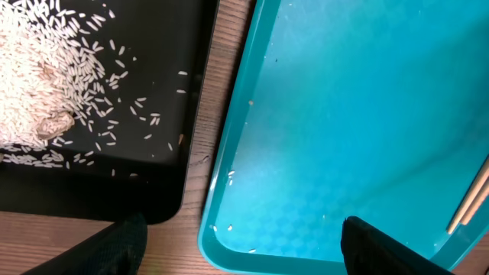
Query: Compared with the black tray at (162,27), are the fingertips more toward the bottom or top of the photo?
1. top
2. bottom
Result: 2
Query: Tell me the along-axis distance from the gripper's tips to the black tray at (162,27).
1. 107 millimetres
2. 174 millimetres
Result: 1
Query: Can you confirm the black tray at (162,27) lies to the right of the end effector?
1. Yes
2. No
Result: 2
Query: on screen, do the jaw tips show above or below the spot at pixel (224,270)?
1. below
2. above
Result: 2
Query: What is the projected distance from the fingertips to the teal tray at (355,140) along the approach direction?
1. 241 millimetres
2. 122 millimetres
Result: 2
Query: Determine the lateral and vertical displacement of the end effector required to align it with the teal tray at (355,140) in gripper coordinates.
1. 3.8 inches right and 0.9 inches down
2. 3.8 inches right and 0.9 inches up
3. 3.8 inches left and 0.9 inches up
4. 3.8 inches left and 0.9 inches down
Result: 1
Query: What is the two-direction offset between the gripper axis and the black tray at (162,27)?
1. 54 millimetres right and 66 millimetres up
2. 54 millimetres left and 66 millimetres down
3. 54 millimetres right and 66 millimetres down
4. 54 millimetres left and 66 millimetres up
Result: 4
